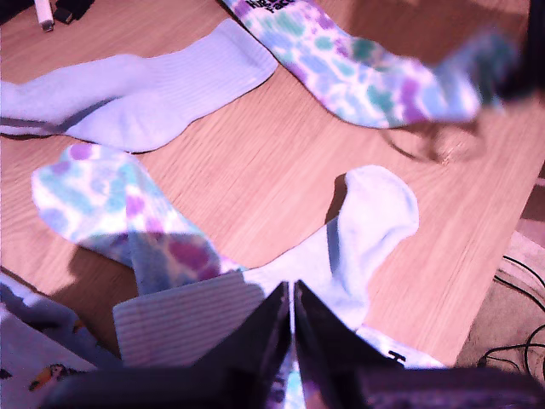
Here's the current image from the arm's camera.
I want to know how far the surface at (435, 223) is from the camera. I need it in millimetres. It's roughly 309 millimetres from the lens.
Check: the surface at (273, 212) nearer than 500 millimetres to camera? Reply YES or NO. YES
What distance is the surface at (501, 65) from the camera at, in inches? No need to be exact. Somewhere near 11 inches.
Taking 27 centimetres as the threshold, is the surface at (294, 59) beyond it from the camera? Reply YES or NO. YES
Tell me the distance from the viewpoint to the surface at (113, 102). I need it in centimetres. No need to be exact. Its depth is about 29 centimetres.
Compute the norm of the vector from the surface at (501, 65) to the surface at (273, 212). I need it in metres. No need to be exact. It comes to 0.20 metres.
